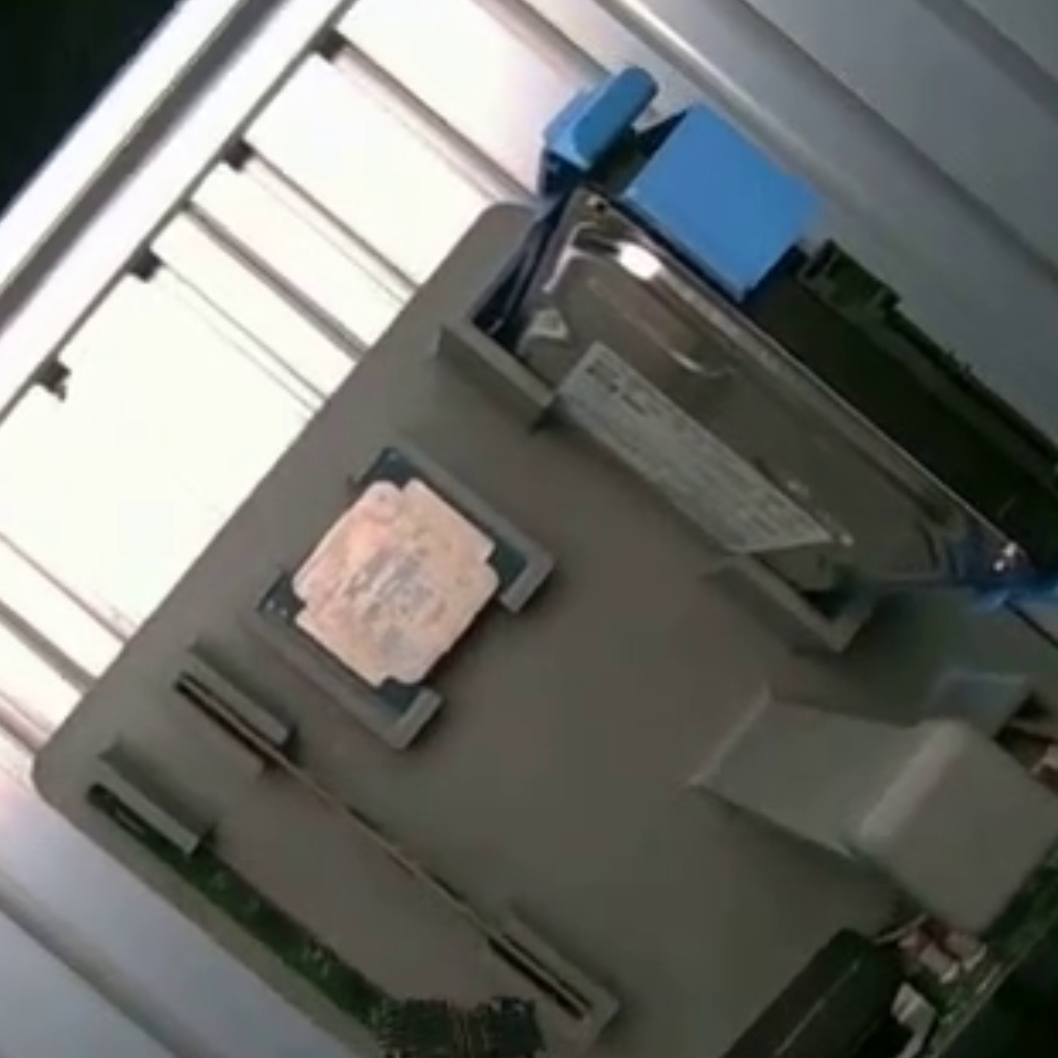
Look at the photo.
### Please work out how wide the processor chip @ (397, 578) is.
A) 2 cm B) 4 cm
B

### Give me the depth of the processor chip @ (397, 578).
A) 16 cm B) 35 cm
B

